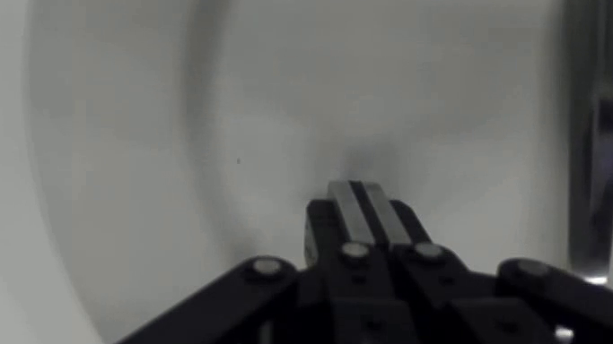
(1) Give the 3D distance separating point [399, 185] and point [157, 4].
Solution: 8.4 centimetres
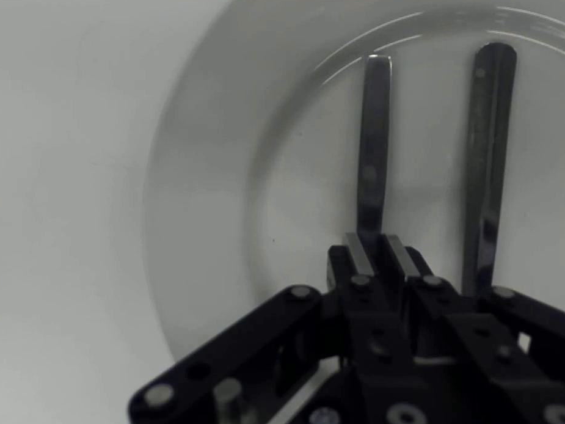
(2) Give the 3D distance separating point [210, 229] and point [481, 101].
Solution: 13.0 centimetres
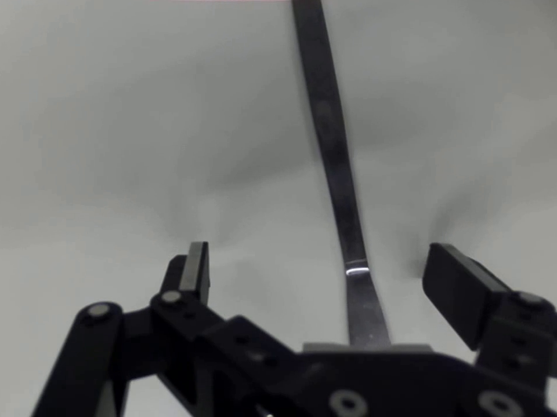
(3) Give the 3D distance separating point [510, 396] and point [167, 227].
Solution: 12.9 centimetres
